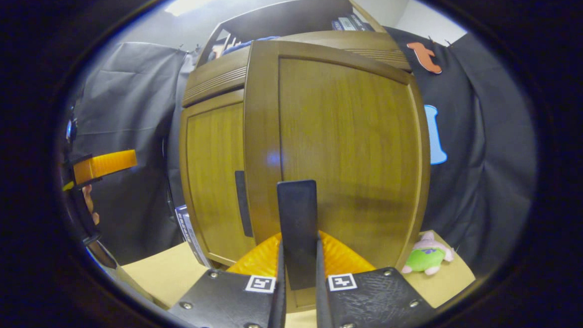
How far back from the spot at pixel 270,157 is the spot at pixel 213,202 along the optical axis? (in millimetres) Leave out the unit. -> 181
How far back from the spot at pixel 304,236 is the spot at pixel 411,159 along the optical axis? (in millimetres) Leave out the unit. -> 80
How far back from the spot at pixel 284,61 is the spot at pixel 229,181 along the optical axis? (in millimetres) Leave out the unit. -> 160
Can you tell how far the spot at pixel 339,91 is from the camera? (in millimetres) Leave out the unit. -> 157
